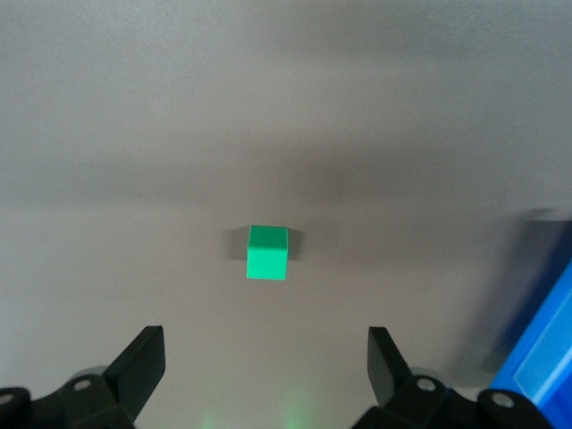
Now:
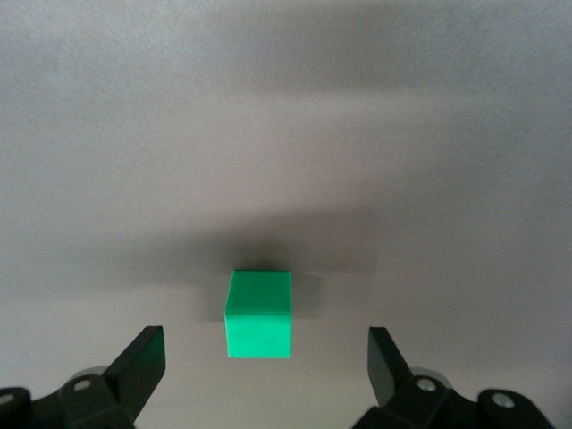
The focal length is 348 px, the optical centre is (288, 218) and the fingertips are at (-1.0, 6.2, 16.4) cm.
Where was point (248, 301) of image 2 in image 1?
[263, 243]
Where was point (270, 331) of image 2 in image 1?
[274, 260]
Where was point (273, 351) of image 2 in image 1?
[274, 275]
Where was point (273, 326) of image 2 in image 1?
[276, 256]
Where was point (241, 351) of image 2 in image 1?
[255, 274]
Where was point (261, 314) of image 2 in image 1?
[272, 250]
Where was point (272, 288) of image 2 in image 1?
[276, 236]
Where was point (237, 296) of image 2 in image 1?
[256, 239]
